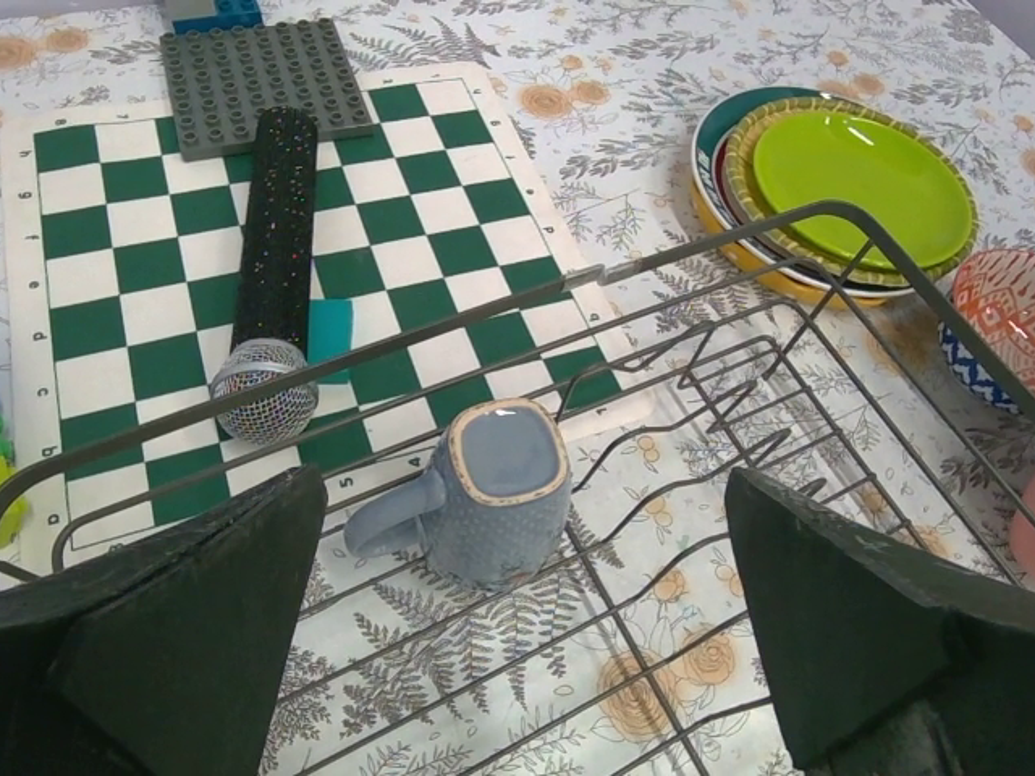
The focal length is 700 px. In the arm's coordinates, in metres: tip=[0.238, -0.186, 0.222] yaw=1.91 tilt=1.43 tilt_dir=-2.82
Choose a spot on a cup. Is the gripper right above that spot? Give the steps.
Cup: pixel (481, 510)
Where the gripper would land: (461, 667)
Gap right in the picture ≈ -0.002 m
Gap up in the picture ≈ 0.035 m
Picture right, in the arm's axes = (cos(yaw), sin(yaw)) = (cos(1.91), sin(1.91)) = (-0.333, 0.943)
Picture up, in the arm's axes = (-sin(yaw), cos(yaw)) = (-0.943, -0.333)
Move = gap right × picture right + gap up × picture up = -0.002 × (-0.333, 0.943) + 0.035 × (-0.943, -0.333) = (-0.032, -0.014) m
Goal = tip + move = (0.238, -0.186) + (-0.032, -0.014) = (0.206, -0.200) m
Length of the move = √((-0.032)² + (-0.014)²) = 0.035 m
Lined up (within 0.02 m)? 0.035 ≥ 0.02, so no
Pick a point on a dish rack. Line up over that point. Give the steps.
Dish rack: pixel (718, 359)
Where the gripper would land: (461, 667)
Gap right in the picture ≈ 0.150 m
Gap up in the picture ≈ 0.186 m
Picture right, in the arm's axes = (cos(yaw), sin(yaw)) = (cos(1.91), sin(1.91)) = (-0.333, 0.943)
Picture up, in the arm's axes = (-sin(yaw), cos(yaw)) = (-0.943, -0.333)
Move = gap right × picture right + gap up × picture up = 0.150 × (-0.333, 0.943) + 0.186 × (-0.943, -0.333) = (-0.225, 0.080) m
Goal = tip + move = (0.238, -0.186) + (-0.225, 0.080) = (0.013, -0.106) m
Length of the move = √((-0.225)² + 0.080²) = 0.239 m
Lined up before the move (within 0.02 m)? 0.239 ≥ 0.02, so no
